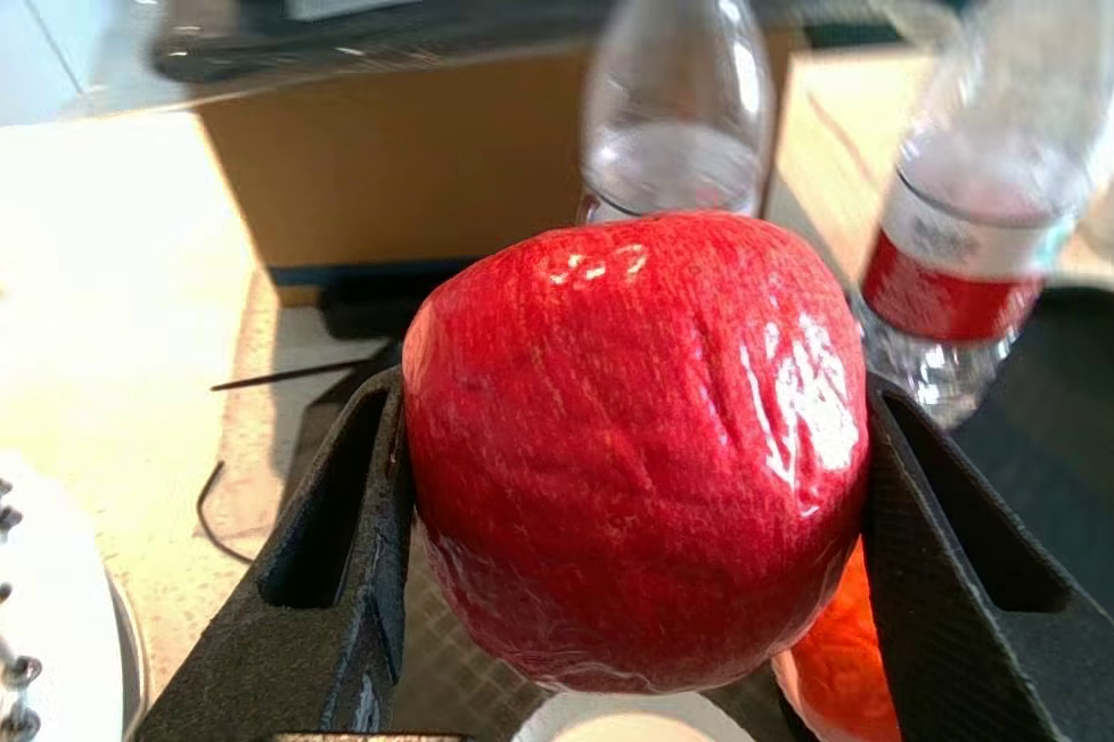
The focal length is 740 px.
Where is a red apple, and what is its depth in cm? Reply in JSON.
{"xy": [637, 445], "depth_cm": 8.3}
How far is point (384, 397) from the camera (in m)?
0.104
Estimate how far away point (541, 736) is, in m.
0.247
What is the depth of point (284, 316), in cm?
42.9
